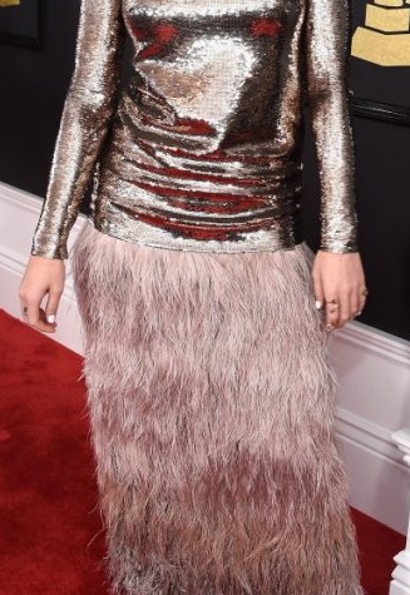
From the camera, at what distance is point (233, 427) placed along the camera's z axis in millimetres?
1707

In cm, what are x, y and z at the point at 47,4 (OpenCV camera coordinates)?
(-50, -93, 323)

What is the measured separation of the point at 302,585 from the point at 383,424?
2.51 feet

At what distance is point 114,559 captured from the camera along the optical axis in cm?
194

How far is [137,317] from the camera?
1.71 m

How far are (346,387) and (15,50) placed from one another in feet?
5.58

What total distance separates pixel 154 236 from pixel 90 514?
1.05m

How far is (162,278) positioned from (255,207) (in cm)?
19

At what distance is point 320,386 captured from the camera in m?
1.71

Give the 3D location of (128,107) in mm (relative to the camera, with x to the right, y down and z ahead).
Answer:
(-126, -314, 1694)

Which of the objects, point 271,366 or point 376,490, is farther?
point 376,490

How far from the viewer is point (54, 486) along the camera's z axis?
104 inches

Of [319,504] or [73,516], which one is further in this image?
[73,516]

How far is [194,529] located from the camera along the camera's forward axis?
5.87 ft

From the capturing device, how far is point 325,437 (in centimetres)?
173

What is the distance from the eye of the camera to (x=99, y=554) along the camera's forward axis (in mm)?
2381

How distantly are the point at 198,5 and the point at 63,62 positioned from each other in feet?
5.79

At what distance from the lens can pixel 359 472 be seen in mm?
2542

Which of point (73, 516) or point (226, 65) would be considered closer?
point (226, 65)

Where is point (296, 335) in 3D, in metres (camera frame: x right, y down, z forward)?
(0.15, 0.06, 1.70)

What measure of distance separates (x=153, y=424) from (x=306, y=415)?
26 centimetres
